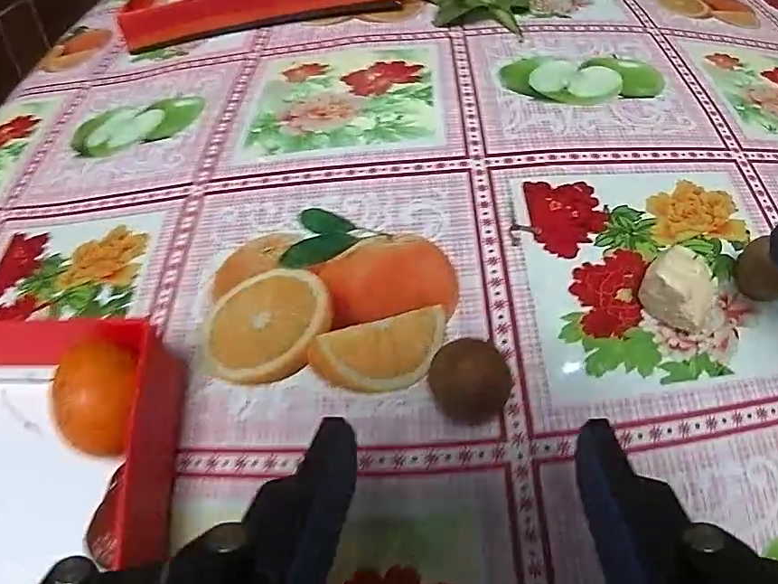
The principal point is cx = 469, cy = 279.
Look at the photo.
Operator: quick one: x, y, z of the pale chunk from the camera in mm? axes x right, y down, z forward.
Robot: (65, 1, 160)
